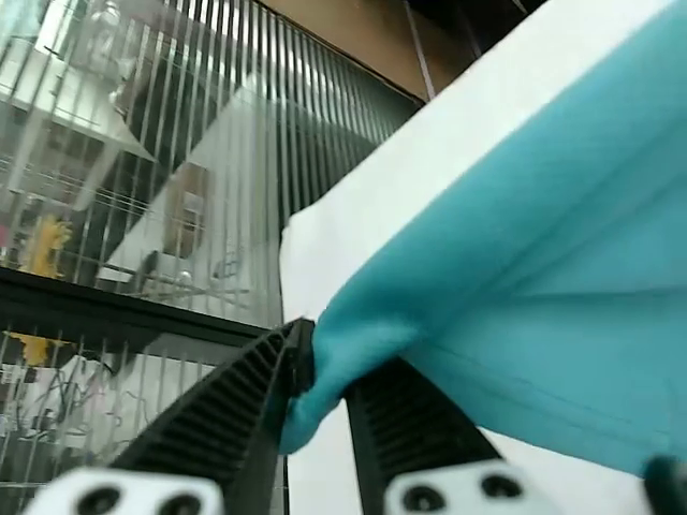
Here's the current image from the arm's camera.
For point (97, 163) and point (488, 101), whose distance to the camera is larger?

point (97, 163)

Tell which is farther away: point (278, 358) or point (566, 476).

point (566, 476)

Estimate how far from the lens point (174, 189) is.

100.5 cm

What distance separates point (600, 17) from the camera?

45.2 cm

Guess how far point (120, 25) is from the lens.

108.0 cm

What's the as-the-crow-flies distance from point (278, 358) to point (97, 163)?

92.9 cm

